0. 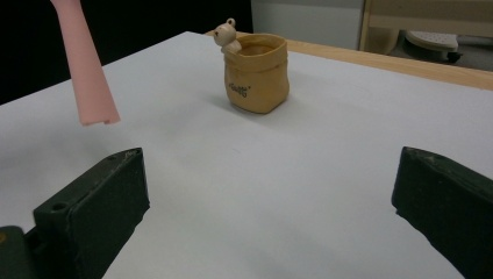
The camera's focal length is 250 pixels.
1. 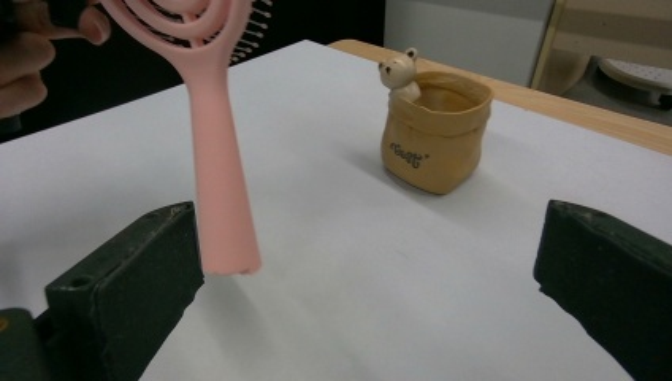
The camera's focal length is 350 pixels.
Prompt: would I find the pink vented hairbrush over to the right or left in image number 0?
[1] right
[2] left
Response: 2

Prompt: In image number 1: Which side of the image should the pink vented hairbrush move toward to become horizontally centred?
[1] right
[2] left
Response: 1

